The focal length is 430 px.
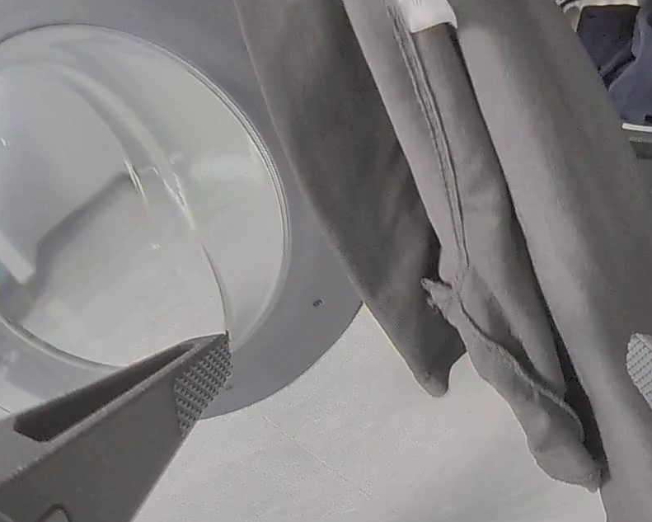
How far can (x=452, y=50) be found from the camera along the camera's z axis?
108 mm

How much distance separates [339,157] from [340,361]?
2.088ft

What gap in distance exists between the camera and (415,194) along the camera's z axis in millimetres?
167

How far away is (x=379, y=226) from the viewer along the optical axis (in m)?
0.170

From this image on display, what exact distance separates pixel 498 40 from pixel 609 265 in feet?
0.299

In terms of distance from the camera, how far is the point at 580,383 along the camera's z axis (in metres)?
0.162

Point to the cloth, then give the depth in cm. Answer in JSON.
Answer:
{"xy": [421, 84], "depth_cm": 11.4}

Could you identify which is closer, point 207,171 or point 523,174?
point 523,174

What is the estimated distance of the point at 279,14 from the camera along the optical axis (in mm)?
121

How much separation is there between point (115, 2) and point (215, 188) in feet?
0.471

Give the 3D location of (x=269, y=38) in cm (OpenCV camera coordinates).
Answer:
(-2.0, -6.9, 12.5)

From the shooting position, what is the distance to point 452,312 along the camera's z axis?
17.5 centimetres

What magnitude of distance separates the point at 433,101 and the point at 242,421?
76.5 cm

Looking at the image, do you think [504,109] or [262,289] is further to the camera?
[262,289]

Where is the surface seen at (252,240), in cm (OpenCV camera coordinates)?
(-5.6, -1.5, 33.8)

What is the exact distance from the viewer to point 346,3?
0.353 ft

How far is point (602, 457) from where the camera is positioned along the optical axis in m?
0.180

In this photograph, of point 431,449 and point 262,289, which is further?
point 431,449
